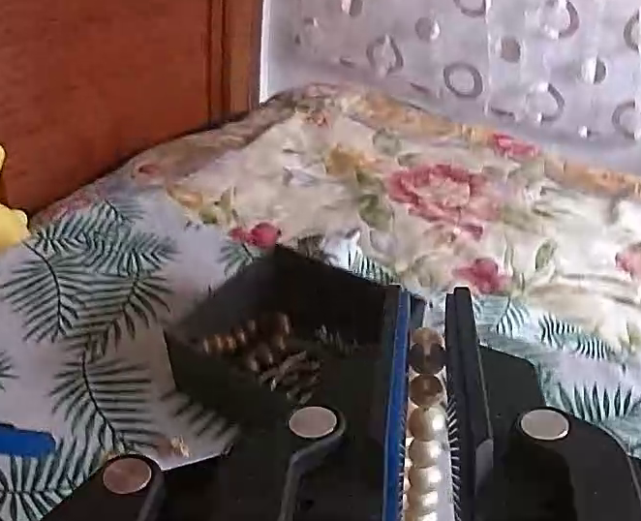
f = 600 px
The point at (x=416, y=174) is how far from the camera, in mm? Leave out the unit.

1332

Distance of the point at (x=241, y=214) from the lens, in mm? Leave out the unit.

1103

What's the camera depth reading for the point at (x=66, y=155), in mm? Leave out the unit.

1156

